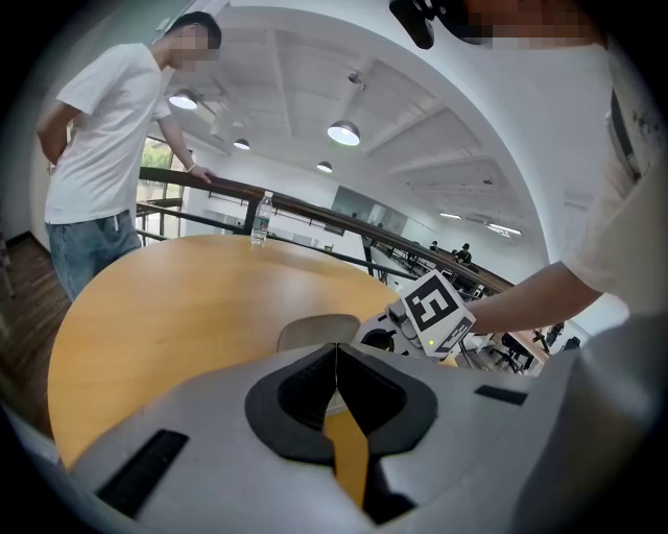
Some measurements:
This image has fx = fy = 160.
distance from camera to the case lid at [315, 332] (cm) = 25.8
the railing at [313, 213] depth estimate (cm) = 78.1
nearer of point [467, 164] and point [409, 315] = point [409, 315]
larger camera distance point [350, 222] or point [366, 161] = point [366, 161]
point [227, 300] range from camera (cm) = 29.6
